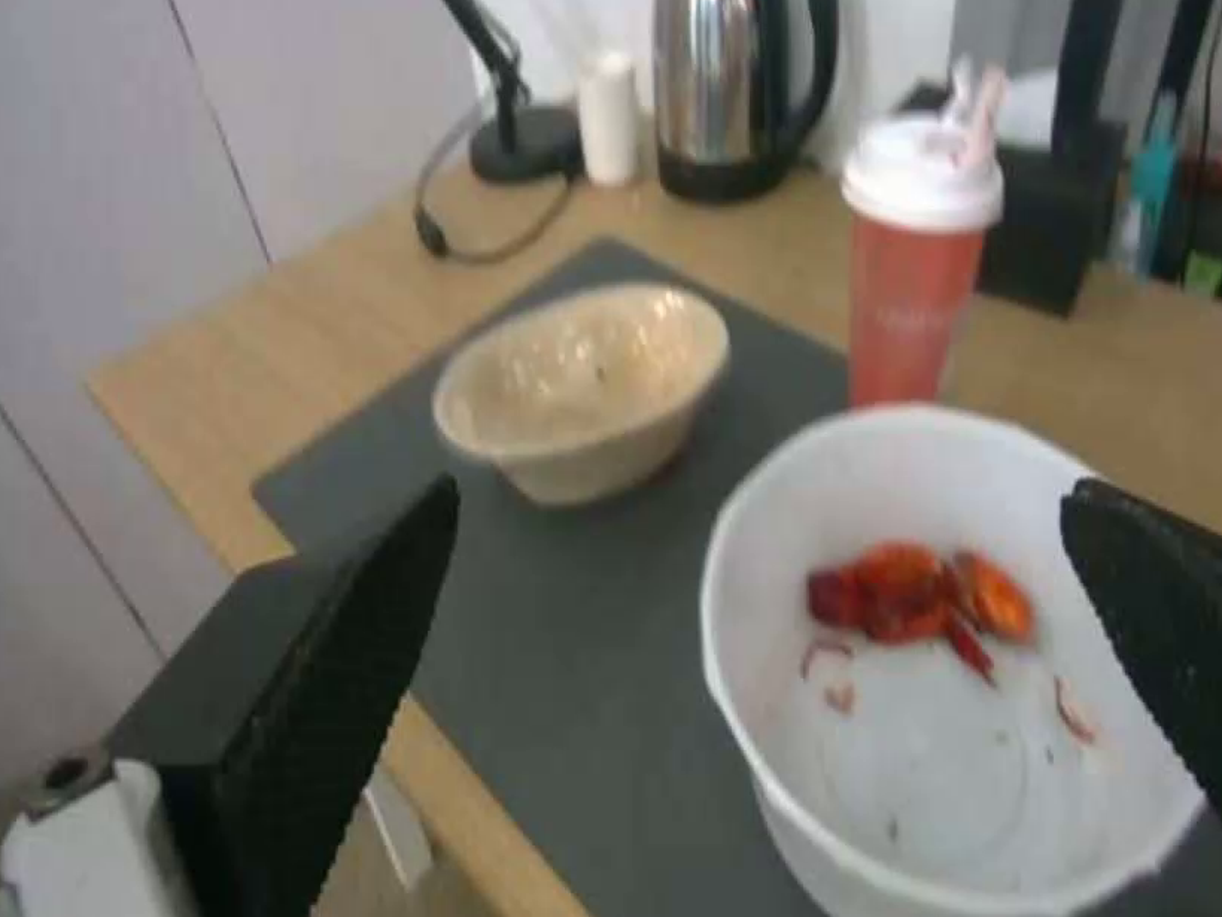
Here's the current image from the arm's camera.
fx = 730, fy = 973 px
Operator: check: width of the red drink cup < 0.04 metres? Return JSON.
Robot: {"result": false}
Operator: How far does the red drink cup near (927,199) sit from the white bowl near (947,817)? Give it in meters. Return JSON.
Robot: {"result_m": 0.243}
